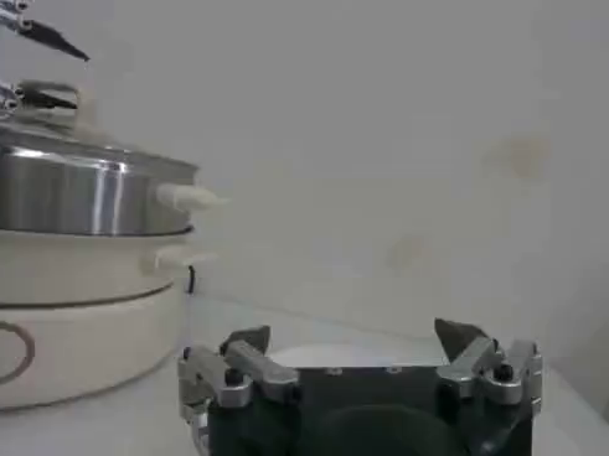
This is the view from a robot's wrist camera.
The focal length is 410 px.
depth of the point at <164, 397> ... 38.8 cm
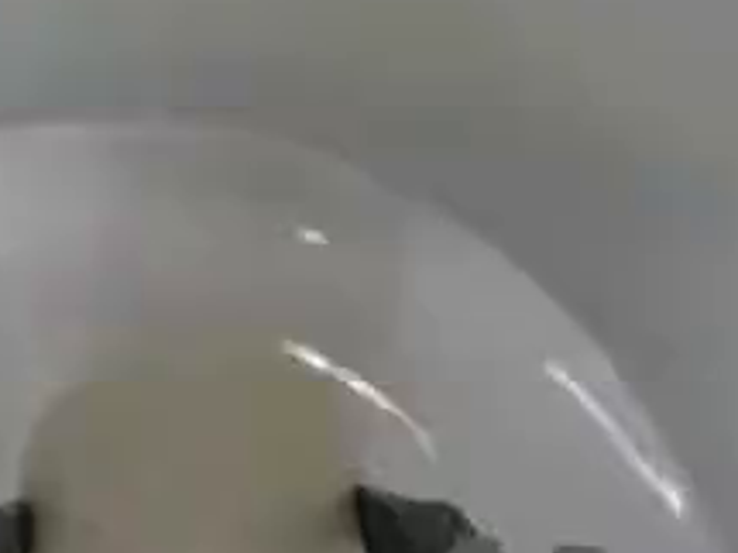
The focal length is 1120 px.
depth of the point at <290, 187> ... 26.9 cm
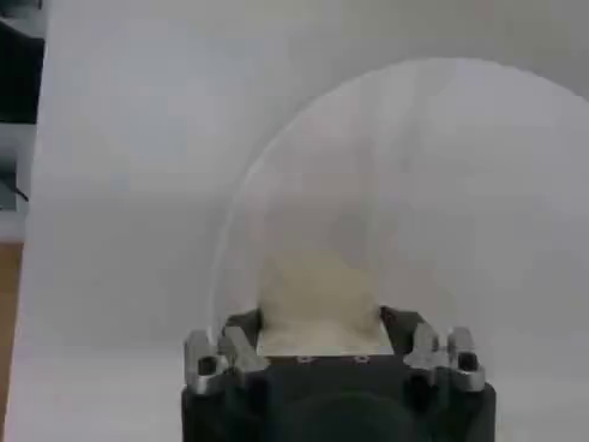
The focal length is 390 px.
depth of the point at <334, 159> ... 24.9 cm
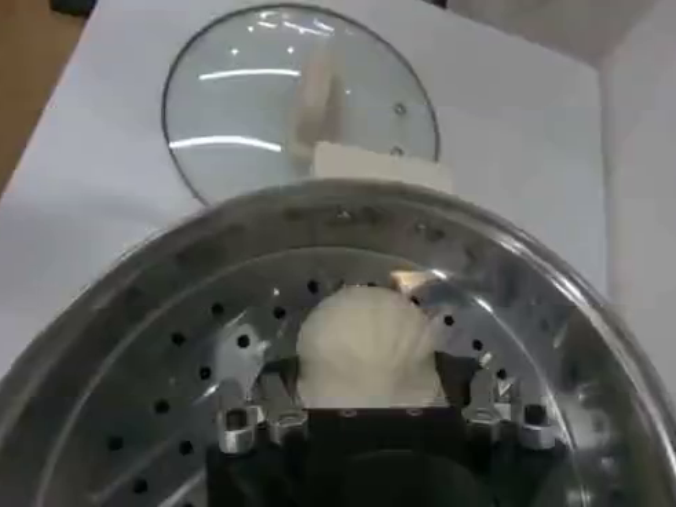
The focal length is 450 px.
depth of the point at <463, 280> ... 26.2 cm
